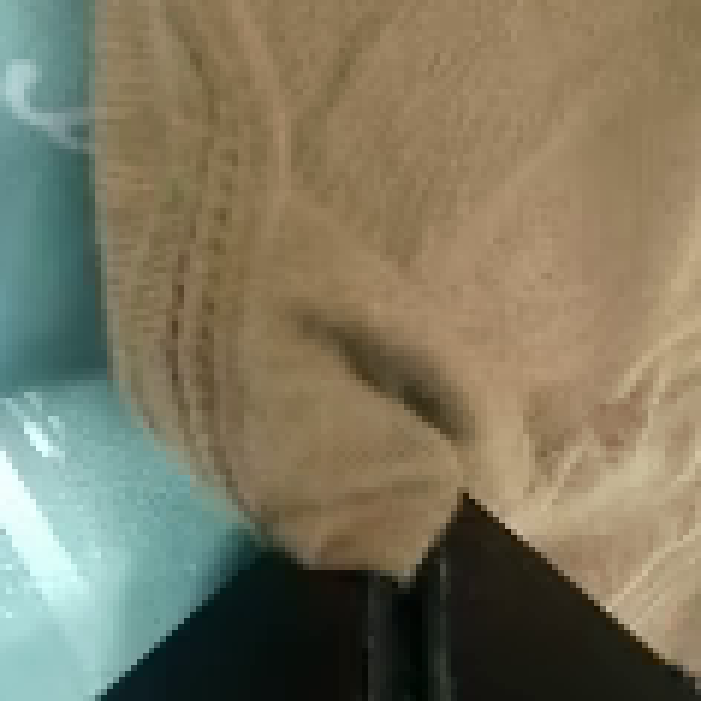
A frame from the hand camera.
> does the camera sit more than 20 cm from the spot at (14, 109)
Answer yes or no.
no
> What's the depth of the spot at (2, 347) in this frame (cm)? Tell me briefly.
15 cm or so.
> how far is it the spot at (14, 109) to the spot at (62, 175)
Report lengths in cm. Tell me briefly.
roughly 1 cm
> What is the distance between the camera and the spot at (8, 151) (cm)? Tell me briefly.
It's 14 cm away.
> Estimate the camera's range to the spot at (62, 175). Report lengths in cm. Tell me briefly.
Roughly 14 cm from the viewpoint.
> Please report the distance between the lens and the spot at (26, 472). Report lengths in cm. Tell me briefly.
Depth: 16 cm.
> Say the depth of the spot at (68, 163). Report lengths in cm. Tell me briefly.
14 cm from the camera.
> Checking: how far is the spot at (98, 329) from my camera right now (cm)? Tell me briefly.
Depth: 16 cm.
